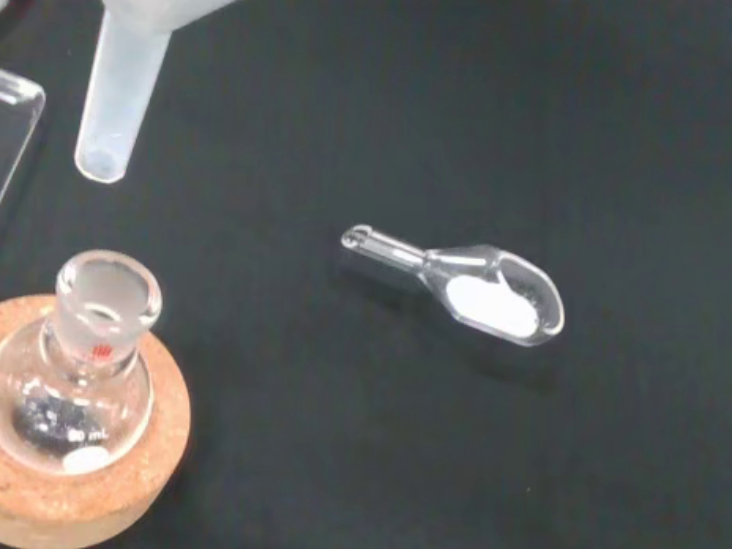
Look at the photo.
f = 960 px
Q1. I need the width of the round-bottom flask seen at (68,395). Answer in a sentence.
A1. From the image, the width of the round-bottom flask seen at (68,395) is estimated at 4.5 centimetres.

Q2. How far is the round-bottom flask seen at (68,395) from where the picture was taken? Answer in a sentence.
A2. The distance between the lens and the round-bottom flask seen at (68,395) is 27.7 centimetres.

